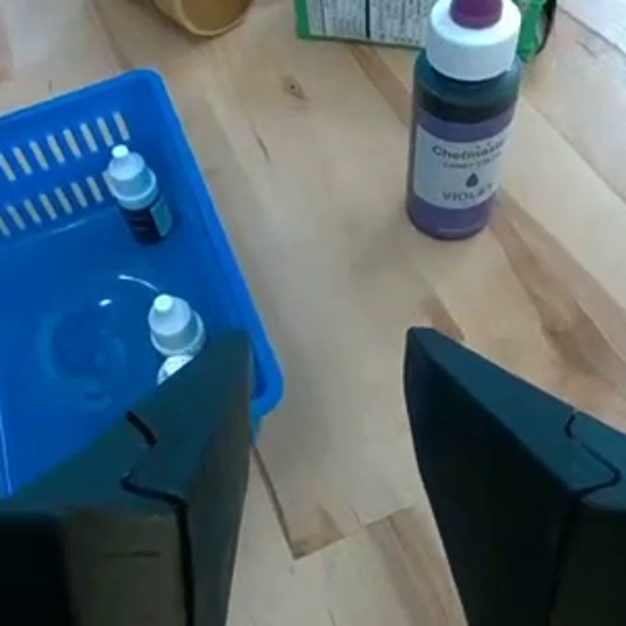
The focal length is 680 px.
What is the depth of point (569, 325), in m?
0.244
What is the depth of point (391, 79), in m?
0.328
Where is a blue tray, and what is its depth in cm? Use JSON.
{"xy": [19, 282], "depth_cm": 28.2}
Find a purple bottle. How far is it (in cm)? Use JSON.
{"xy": [470, 67], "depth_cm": 20.3}
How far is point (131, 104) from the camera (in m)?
0.270
